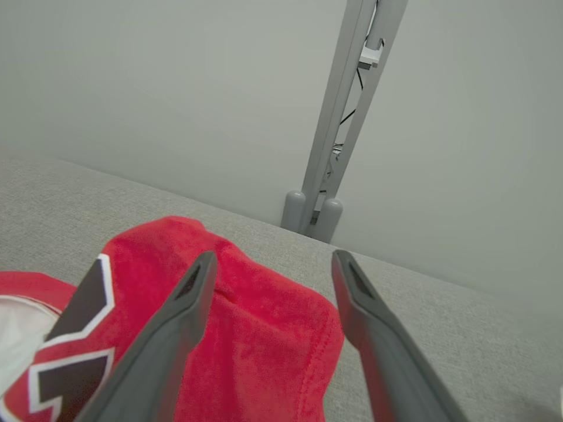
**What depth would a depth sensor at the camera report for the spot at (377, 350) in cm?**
6.7 centimetres.

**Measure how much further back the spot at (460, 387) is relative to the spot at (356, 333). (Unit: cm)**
10.5 centimetres.

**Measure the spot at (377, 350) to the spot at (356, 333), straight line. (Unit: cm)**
1.2 centimetres.

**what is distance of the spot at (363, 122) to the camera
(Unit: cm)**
48.0 centimetres.

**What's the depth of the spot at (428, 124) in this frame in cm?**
45.3 centimetres.

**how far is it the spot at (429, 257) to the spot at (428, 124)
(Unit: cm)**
26.5 centimetres.

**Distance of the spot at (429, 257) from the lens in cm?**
58.0 centimetres.

